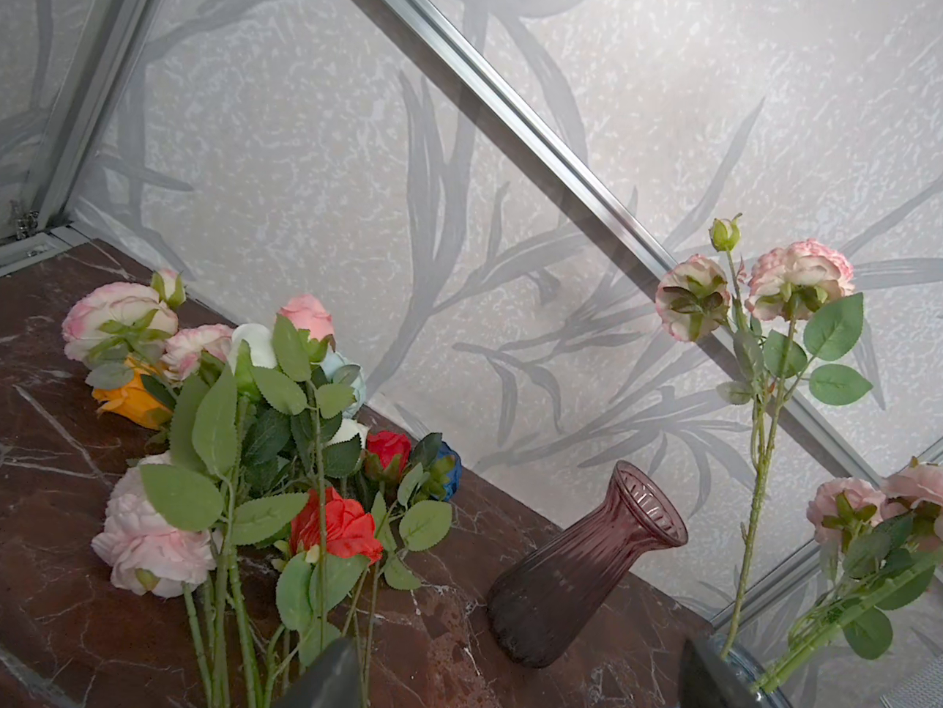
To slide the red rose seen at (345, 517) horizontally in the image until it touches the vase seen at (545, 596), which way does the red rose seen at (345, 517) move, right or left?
right
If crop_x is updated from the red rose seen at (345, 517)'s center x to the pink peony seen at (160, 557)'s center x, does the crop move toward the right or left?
left
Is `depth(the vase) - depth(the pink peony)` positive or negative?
positive
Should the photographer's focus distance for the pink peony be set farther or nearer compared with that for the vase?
nearer
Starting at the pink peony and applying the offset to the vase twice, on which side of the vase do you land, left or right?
right
